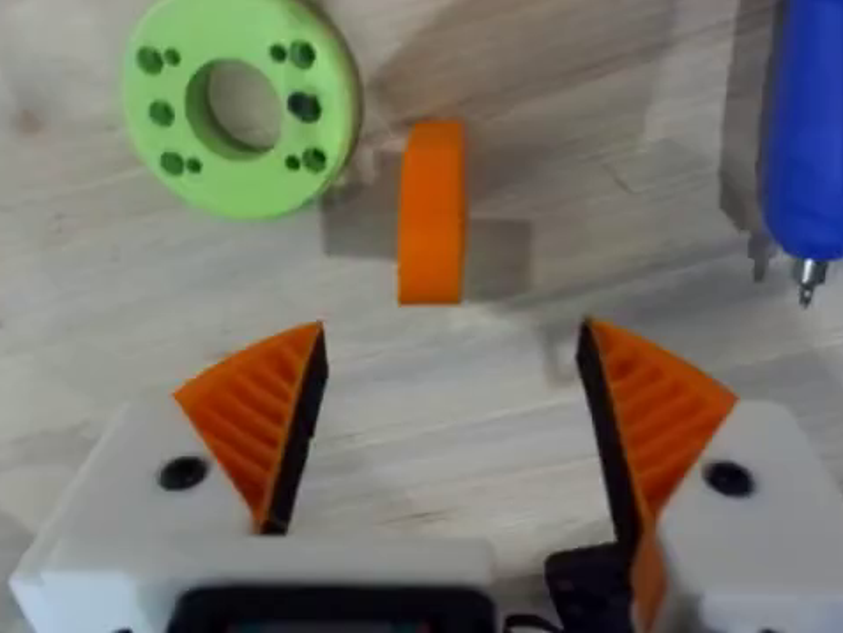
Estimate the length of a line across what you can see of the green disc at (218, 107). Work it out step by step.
Physical size ≈ 9.1 cm
Opposite edges: (124, 107), (359, 107)
Size in pixels = 359 − 124 = 235 px
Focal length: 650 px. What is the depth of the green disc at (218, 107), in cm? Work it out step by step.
Depth = focal length × physical size ÷ size in pixels = 650 × 9.1 ÷ 235 = 25.2 cm
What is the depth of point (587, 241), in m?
0.28
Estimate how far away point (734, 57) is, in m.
0.24
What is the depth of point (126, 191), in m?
0.28
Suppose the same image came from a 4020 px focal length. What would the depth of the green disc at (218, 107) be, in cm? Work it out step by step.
Depth = focal length × physical size ÷ size in pixels = 4020 × 9.1 ÷ 235 = 155.7 cm
